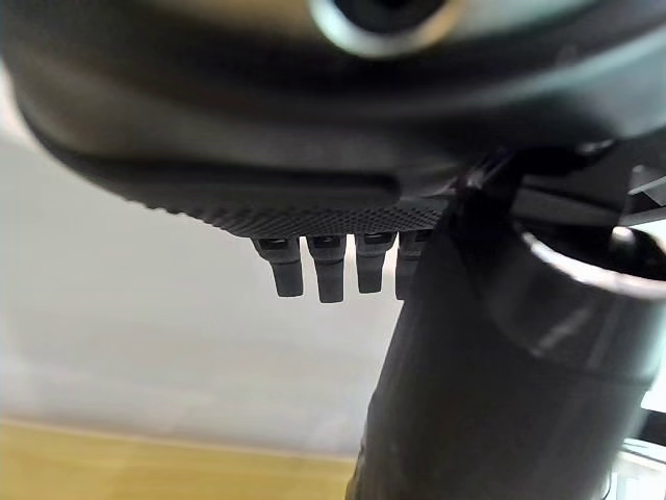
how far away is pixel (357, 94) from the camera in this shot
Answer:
1.8 inches
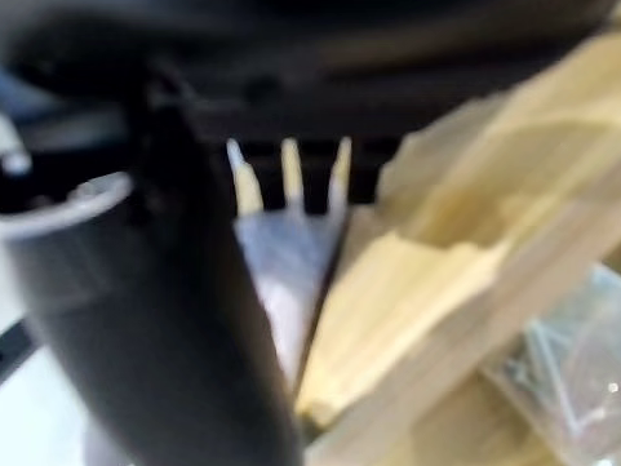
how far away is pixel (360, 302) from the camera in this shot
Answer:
4.8 inches
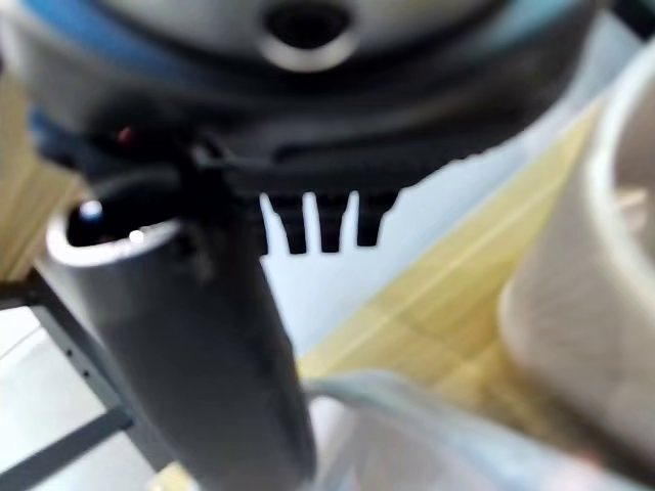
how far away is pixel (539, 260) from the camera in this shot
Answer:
5.5 inches
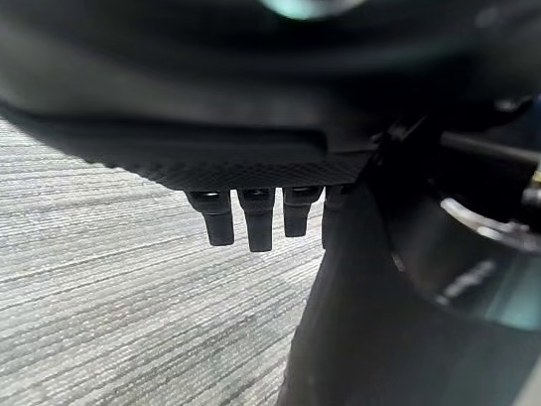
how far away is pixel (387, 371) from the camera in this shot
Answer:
2.3 inches
